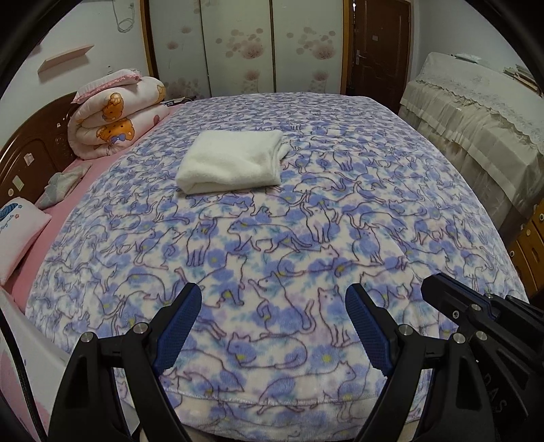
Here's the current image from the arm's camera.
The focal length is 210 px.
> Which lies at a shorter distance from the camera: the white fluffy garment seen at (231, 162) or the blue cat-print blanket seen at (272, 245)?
the blue cat-print blanket
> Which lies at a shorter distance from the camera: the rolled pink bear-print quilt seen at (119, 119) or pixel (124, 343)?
pixel (124, 343)
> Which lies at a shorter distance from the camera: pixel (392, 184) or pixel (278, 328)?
pixel (278, 328)
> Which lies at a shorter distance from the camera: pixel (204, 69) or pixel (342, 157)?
pixel (342, 157)
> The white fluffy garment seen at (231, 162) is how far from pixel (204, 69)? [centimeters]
200.3 centimeters
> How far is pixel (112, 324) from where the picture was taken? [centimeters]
27.3 centimeters
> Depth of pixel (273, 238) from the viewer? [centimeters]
40.1 centimeters
